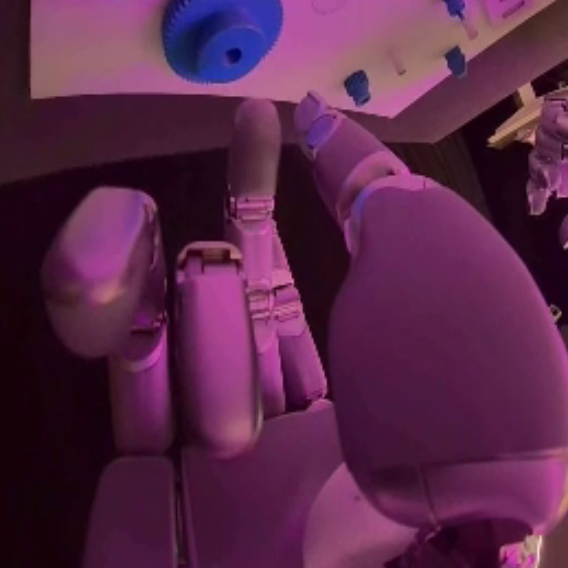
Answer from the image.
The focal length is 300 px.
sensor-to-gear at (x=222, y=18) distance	102 mm.
